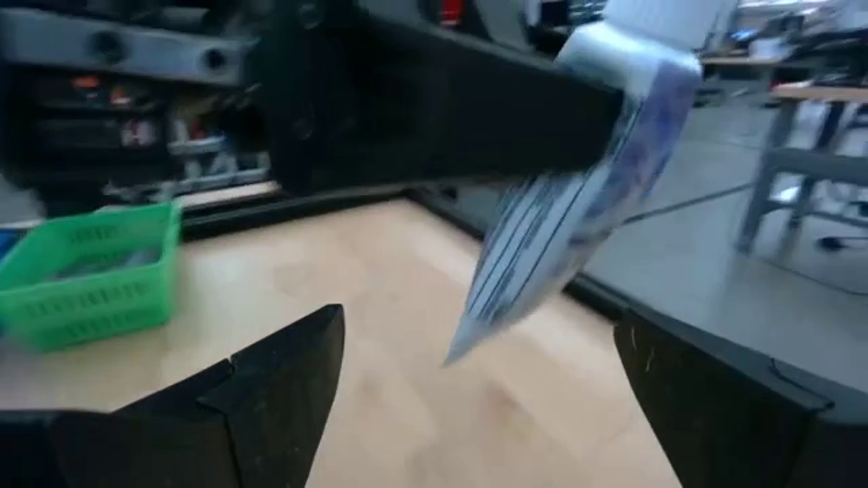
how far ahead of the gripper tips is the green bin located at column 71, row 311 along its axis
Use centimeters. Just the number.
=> 18.2
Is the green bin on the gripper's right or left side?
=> left
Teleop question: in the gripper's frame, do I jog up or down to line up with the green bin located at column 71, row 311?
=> down
